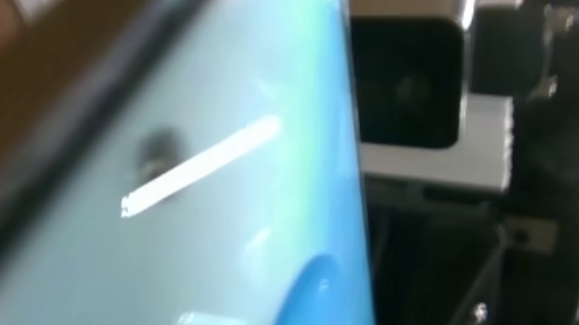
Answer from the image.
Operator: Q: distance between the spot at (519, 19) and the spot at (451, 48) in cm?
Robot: 1.8 cm
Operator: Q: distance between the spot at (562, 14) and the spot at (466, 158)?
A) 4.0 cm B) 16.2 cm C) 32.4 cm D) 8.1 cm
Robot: D
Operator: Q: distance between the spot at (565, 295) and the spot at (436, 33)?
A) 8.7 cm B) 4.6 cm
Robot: A
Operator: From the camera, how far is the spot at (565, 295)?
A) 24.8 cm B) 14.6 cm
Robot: B
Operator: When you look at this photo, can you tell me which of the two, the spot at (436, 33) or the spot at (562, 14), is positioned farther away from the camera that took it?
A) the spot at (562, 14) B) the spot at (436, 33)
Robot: A
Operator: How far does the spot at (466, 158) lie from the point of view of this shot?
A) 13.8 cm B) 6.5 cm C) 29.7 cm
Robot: A
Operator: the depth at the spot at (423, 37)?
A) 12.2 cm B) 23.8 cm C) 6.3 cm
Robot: A
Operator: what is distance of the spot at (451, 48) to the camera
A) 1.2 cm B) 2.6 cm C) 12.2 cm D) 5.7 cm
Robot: C
